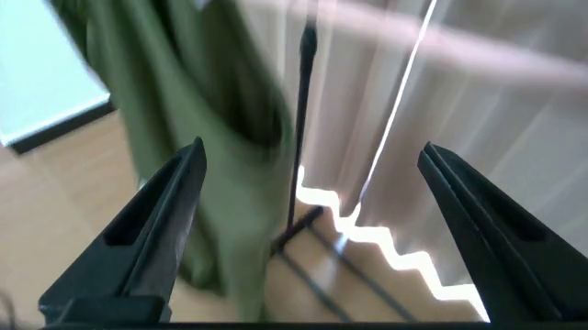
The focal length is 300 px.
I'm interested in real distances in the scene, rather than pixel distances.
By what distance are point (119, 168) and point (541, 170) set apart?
1.519 meters

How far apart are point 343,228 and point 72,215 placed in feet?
3.671

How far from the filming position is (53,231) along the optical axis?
119.4cm

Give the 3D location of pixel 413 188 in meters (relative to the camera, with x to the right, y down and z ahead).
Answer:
(0.341, 0.065, 0.841)

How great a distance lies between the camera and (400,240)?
104.0 cm

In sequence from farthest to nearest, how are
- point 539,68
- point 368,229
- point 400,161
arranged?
point 368,229, point 400,161, point 539,68

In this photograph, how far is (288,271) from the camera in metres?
1.039

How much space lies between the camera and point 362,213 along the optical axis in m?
1.072

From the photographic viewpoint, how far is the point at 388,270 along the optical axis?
1.043 meters

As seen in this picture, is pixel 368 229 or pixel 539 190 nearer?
pixel 539 190

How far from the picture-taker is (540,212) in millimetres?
647

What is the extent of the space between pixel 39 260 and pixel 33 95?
76.3 centimetres

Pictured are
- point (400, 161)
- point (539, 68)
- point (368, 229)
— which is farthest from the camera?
point (368, 229)

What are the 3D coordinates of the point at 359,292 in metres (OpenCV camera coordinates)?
(0.221, 0.423, 0.988)

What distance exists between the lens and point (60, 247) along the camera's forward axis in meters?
1.153

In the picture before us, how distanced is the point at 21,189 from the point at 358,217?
1.474 meters

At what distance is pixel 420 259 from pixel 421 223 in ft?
0.581

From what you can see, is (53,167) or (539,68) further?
(53,167)

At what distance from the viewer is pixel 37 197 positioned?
1.292 metres

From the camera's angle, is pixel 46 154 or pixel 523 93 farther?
pixel 46 154

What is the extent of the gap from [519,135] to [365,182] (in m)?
0.455

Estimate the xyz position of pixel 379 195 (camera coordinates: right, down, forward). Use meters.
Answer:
(0.277, 0.096, 0.951)

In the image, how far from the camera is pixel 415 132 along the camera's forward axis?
715 mm
